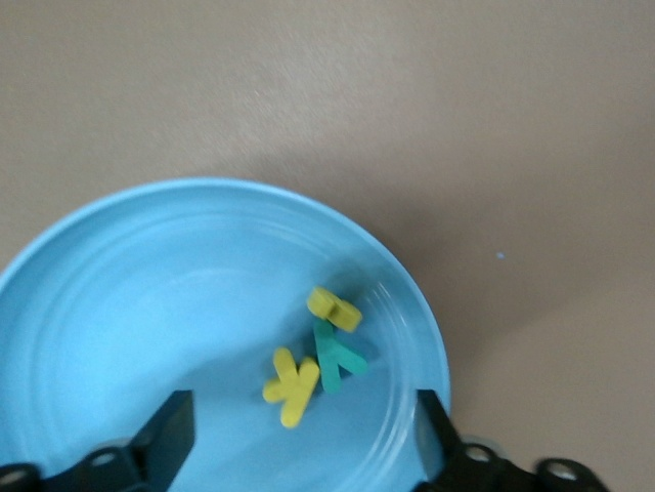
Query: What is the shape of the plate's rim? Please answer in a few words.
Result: Round, like a circle
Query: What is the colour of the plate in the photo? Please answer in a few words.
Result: Light blue
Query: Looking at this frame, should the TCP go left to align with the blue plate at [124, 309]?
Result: Yes.
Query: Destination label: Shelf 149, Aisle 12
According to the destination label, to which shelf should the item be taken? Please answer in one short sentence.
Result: The item should be taken to Shelf 149.
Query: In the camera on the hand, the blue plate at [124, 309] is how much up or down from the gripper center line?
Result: Up by 36 millimeters.
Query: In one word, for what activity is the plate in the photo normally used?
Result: Eating
